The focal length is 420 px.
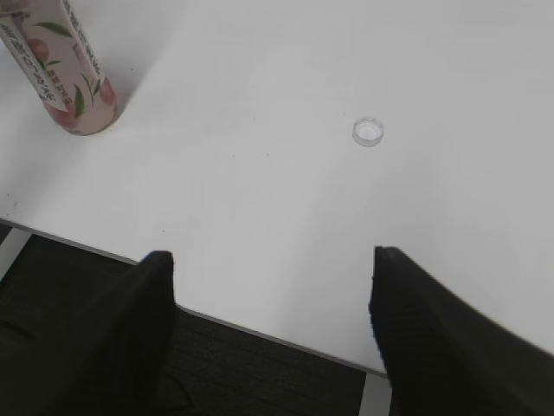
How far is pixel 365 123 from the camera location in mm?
438

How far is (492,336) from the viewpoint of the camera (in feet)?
0.248

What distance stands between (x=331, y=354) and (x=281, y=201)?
138 mm

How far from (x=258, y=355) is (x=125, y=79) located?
0.874 m

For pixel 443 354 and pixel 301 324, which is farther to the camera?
pixel 301 324

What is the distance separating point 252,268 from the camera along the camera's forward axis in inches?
14.17

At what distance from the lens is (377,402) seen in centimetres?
104.1

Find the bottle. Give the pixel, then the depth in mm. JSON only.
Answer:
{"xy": [68, 82], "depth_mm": 373}

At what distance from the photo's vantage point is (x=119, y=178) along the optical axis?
15.93 inches

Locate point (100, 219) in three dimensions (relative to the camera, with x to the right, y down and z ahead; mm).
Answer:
(-160, 25, 382)

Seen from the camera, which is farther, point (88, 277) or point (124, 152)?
point (88, 277)

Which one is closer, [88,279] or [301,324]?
[301,324]

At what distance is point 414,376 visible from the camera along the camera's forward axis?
0.300ft

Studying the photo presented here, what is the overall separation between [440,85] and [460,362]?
0.445 meters

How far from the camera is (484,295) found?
0.349 metres

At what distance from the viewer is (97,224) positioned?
1.247 feet

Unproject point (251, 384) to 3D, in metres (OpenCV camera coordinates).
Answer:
(-0.071, 0.493, 1.097)

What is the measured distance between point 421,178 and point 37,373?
0.383 m
